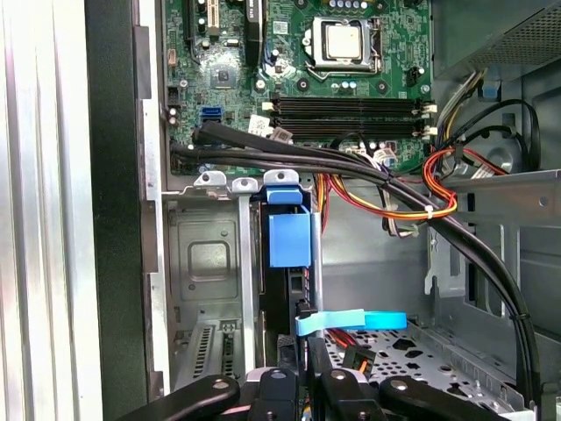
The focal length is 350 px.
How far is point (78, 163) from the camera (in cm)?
30.7
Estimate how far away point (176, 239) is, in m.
0.318
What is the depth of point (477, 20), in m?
0.281
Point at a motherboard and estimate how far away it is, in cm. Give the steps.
Location: (299, 72)
Edges: (166, 85), (429, 85)
Span in the image = 429 - 166 = 263 px
Actual span ≈ 24.5 cm
Depth = focal length · actual span / span in the image = 350 · 24.5 / 263 = 32.6 cm
